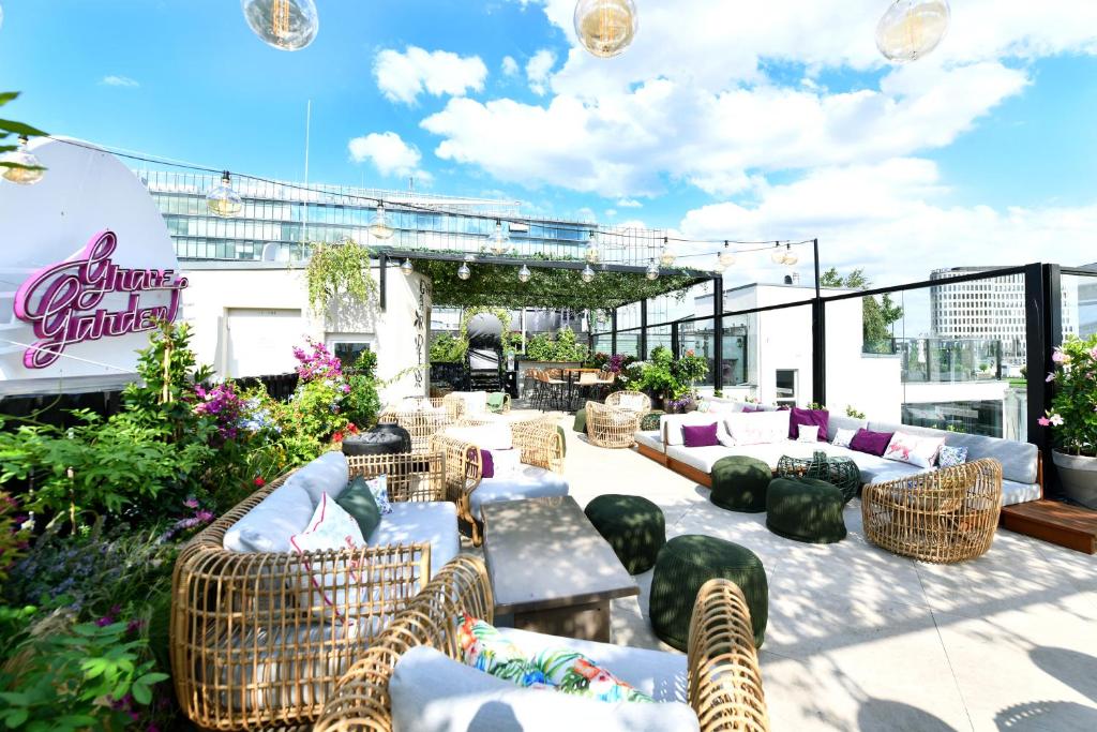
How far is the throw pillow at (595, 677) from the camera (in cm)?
144.7
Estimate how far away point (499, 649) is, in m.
1.511
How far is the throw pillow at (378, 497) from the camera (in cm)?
390.8
